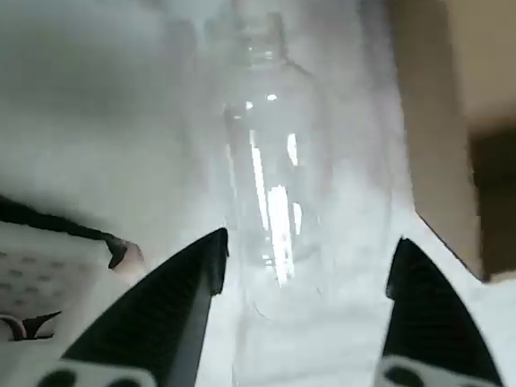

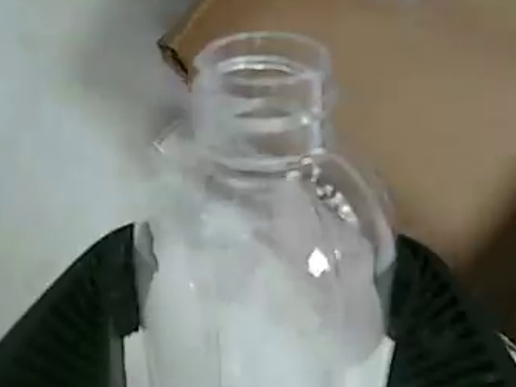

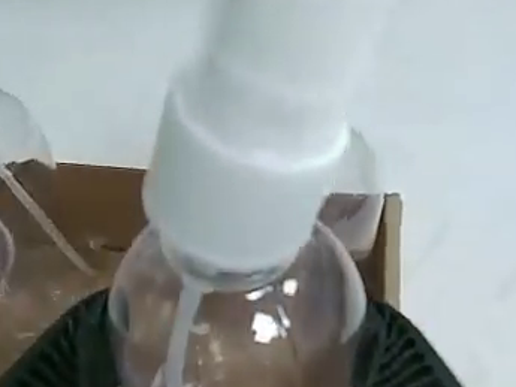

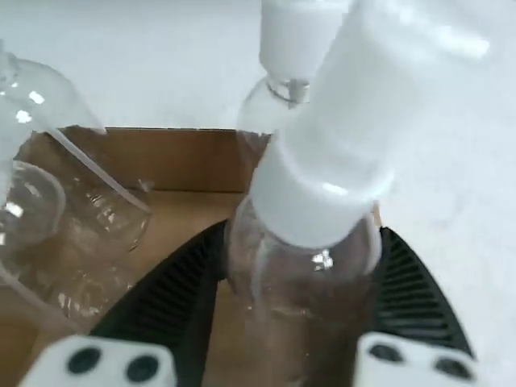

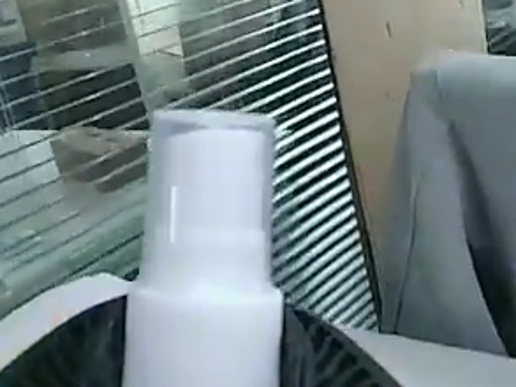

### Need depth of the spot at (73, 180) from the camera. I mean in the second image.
25.9 cm

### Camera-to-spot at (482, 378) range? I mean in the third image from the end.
24.3 cm

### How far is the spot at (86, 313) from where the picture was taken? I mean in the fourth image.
17.6 cm

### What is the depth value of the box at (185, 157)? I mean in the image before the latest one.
18.7 cm

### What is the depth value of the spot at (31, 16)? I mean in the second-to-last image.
32.6 cm

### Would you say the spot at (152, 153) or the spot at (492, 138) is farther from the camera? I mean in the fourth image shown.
The spot at (492, 138)

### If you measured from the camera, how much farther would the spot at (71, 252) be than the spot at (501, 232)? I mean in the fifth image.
32.2 cm

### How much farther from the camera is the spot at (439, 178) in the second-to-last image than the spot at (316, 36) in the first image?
6.1 cm

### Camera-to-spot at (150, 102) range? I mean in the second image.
26.0 cm

